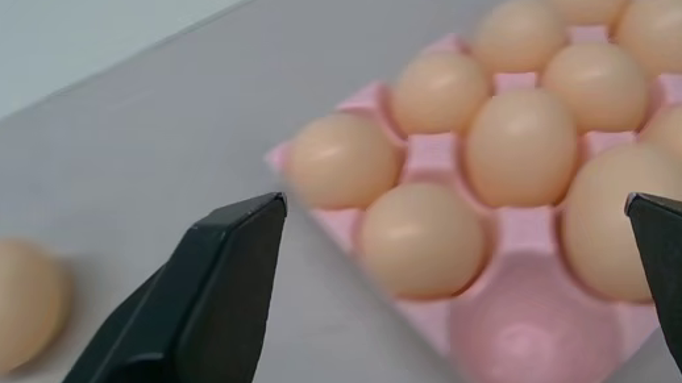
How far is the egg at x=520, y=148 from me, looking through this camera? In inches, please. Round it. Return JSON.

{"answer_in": 7}

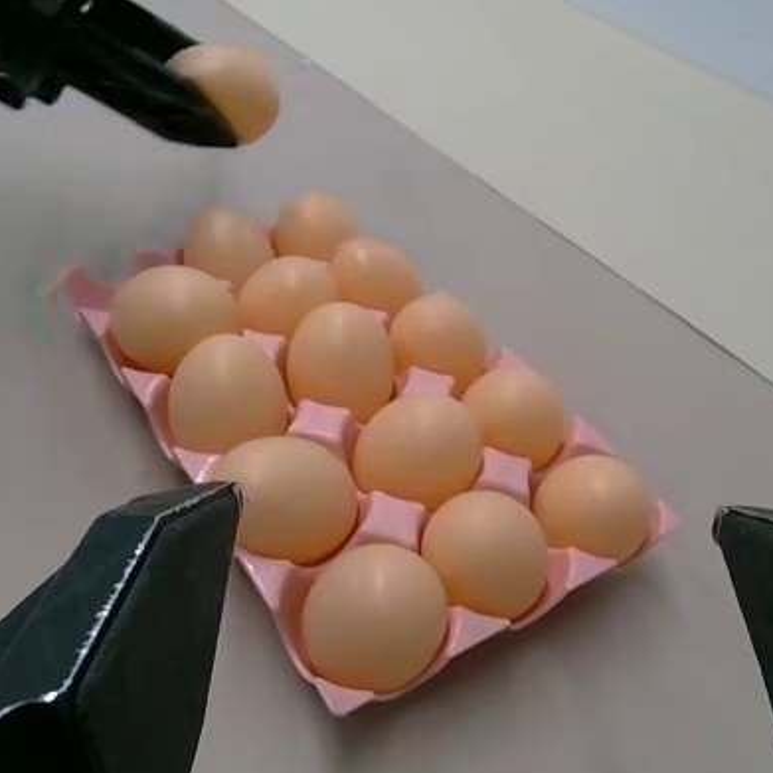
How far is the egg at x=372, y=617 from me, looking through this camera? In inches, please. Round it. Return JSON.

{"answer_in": 8}

